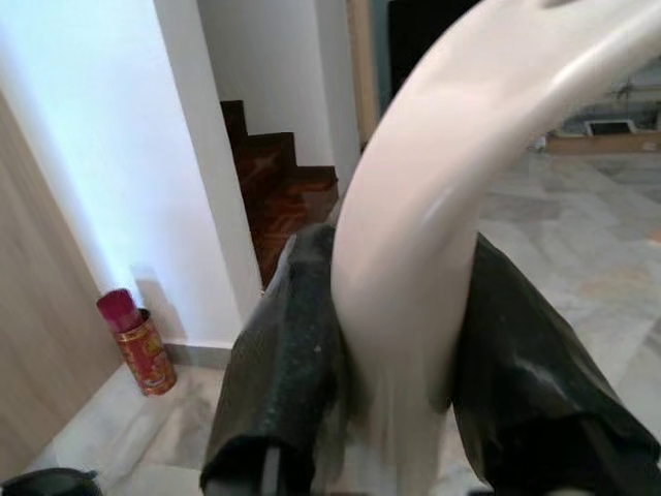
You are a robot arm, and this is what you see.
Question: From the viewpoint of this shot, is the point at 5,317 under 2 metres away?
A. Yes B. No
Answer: A. Yes

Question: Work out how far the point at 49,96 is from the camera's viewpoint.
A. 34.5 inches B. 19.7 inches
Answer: A. 34.5 inches

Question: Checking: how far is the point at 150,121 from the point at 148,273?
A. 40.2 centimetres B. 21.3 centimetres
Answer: A. 40.2 centimetres

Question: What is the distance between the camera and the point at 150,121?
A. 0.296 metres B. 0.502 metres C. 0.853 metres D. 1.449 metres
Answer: C. 0.853 metres

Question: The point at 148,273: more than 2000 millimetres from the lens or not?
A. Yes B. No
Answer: B. No

